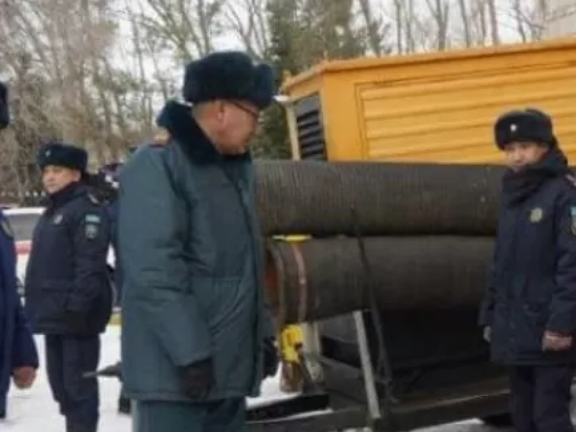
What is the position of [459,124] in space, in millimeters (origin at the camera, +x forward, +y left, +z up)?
(7681, -1007, 538)

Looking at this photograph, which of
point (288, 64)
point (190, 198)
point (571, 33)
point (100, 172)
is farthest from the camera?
point (288, 64)

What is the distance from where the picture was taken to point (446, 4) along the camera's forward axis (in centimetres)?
4503

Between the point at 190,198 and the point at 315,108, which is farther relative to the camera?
the point at 315,108

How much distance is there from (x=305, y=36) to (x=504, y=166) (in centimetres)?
3289

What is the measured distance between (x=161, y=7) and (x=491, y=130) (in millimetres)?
39475

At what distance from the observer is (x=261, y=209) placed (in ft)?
20.8

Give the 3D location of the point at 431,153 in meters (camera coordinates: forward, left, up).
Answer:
(7.61, -0.84, 0.36)

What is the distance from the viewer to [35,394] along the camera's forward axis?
10551 mm

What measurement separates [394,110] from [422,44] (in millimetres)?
37216

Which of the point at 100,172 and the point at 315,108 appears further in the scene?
the point at 100,172

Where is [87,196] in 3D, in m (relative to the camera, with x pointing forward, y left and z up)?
(7.86, 1.17, 0.11)

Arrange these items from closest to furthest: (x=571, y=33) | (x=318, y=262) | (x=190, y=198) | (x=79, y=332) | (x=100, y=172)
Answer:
(x=190, y=198)
(x=318, y=262)
(x=79, y=332)
(x=100, y=172)
(x=571, y=33)

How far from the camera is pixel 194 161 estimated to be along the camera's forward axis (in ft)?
13.9

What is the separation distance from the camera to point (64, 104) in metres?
39.8

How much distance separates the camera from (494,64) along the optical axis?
7.76m

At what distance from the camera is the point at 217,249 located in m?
4.21

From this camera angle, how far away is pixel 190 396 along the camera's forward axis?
13.4 ft

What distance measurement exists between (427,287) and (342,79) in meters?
1.56

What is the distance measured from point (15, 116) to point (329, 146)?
18.6 meters

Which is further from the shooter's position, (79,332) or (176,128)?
(79,332)

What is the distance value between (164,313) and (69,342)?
384cm

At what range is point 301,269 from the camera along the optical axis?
6305 mm
